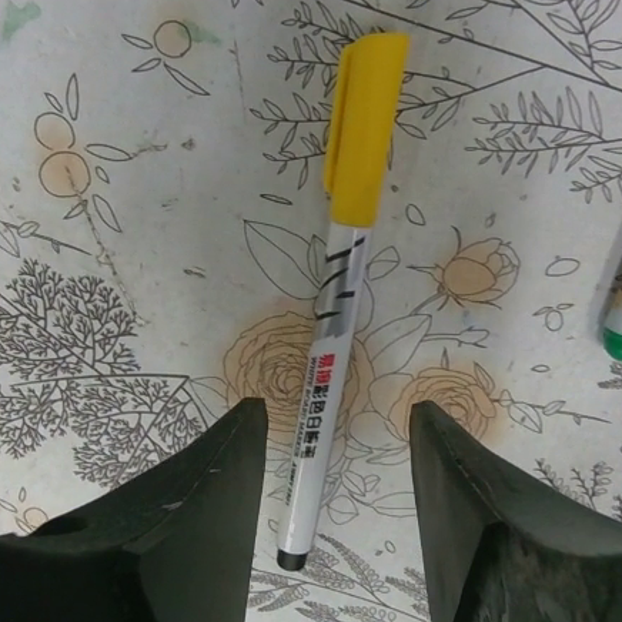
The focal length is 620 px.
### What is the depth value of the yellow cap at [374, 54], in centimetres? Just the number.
13.1

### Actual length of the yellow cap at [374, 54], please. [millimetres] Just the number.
40

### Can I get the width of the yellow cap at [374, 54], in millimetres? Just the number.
14

